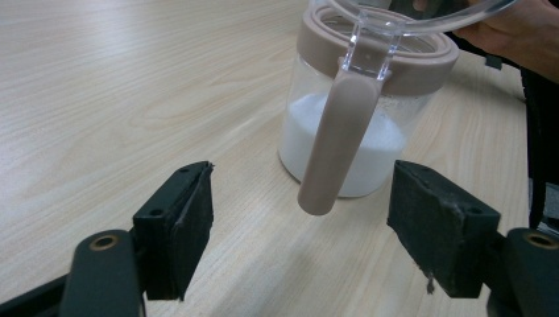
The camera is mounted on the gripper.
How wide is the brown handle at (356, 89) where the fingers would close on it?
=> about 16 mm
Where along the depth axis is the brown handle at (356, 89), counting from the camera?
=> about 103 mm
